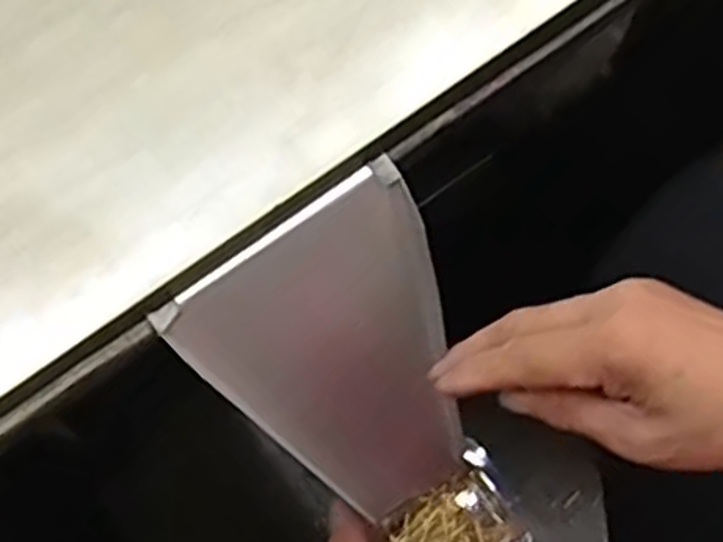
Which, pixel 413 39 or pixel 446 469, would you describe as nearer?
pixel 413 39

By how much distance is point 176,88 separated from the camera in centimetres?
38.4

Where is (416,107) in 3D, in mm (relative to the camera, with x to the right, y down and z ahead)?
(22, -68, 390)

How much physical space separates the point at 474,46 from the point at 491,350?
128mm

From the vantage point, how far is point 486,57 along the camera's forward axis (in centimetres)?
39.6

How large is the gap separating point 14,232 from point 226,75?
0.108m

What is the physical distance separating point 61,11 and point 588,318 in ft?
0.822

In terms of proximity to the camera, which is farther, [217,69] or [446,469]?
[446,469]

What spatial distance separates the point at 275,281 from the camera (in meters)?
0.417

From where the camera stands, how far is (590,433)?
356 millimetres

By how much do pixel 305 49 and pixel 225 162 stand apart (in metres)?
0.061

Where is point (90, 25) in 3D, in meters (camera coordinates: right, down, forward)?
(-0.114, -0.103, 0.391)

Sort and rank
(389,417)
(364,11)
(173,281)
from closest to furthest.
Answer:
(173,281), (364,11), (389,417)

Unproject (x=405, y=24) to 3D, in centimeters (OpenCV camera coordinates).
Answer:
(1.8, -10.3, 39.7)

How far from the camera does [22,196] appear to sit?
1.197 ft

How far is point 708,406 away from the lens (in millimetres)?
334

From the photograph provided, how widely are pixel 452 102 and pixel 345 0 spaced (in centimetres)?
6.3

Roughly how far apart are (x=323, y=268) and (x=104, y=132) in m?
0.112

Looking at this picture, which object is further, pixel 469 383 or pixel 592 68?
pixel 592 68

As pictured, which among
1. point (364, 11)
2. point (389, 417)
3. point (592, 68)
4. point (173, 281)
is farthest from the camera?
point (592, 68)

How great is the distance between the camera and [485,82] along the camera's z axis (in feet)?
1.304

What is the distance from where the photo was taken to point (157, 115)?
37.9 centimetres

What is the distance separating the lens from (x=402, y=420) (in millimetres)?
455
